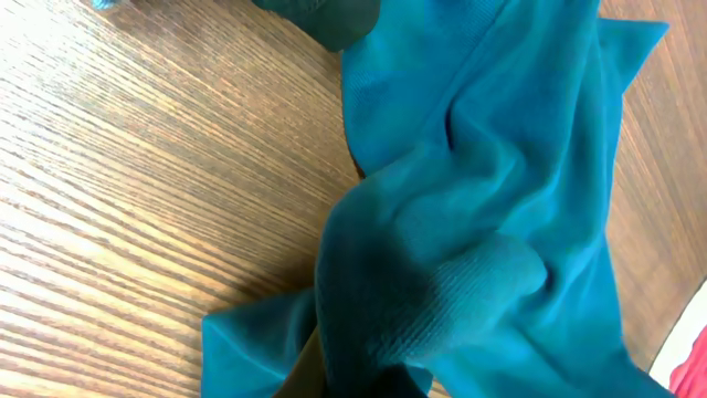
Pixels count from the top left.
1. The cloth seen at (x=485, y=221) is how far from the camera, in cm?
The depth is 22.7 centimeters.
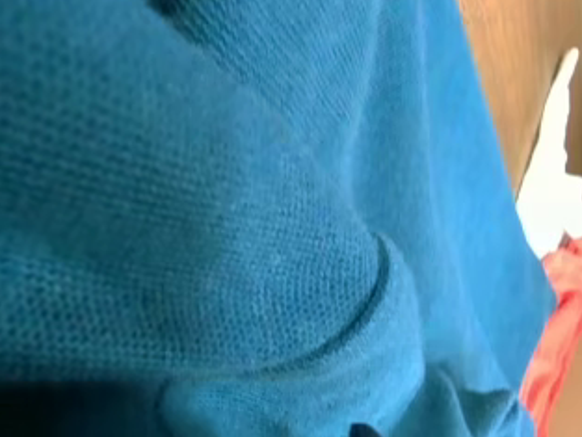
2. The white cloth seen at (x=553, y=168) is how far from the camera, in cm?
The depth is 48.7 centimeters.
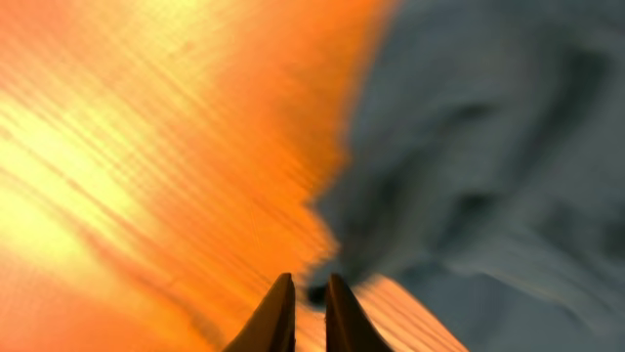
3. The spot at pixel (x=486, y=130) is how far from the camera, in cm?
The depth is 19.1 centimeters.
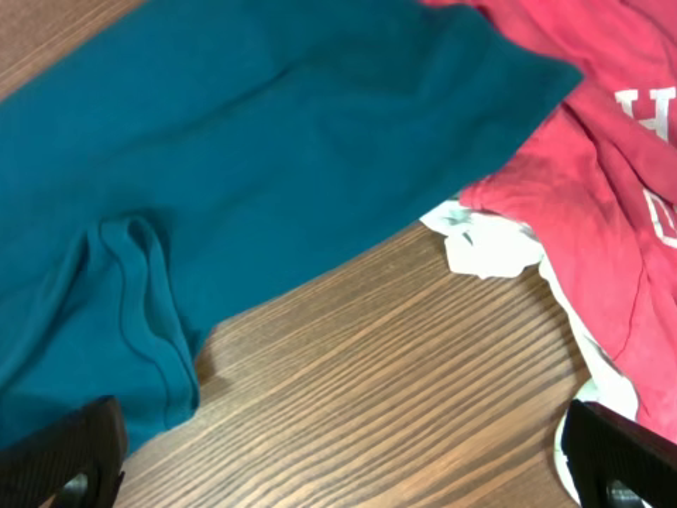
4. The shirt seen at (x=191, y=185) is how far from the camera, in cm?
The depth is 32.2 centimeters.
